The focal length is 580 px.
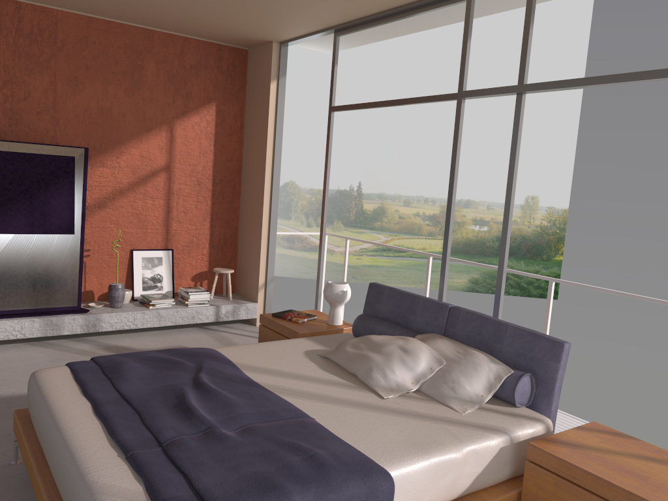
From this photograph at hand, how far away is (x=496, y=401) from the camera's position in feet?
10.5

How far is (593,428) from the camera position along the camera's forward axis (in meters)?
2.91

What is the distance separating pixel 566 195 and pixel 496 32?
6840 millimetres

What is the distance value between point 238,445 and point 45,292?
3.79 meters

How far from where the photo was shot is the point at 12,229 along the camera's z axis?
5.17 meters

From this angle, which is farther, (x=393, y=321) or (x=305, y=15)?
(x=305, y=15)

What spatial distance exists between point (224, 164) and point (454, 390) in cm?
445

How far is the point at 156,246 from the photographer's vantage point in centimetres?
640

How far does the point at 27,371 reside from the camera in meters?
4.69

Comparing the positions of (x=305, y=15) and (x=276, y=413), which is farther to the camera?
(x=305, y=15)

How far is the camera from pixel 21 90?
5.45 m

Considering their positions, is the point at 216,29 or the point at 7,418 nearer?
the point at 7,418

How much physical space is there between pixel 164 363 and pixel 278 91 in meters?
3.86

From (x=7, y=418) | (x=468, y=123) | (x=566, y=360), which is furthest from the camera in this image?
(x=468, y=123)

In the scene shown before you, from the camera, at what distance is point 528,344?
3264 mm

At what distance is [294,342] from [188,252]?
9.84 feet

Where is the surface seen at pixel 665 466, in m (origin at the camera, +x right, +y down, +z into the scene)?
(1.46, 0.95, 2.56)

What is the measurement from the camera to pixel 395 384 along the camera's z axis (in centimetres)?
322

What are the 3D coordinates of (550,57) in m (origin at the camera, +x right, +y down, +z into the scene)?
(8.28, -7.38, 22.07)

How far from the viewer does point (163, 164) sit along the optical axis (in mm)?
6316

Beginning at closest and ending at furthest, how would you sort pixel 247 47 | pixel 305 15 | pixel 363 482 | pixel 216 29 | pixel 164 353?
pixel 363 482 → pixel 164 353 → pixel 305 15 → pixel 216 29 → pixel 247 47

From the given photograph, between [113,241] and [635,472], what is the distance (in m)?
4.96

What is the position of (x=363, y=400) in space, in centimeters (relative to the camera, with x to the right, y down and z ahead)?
(15, 79, 306)
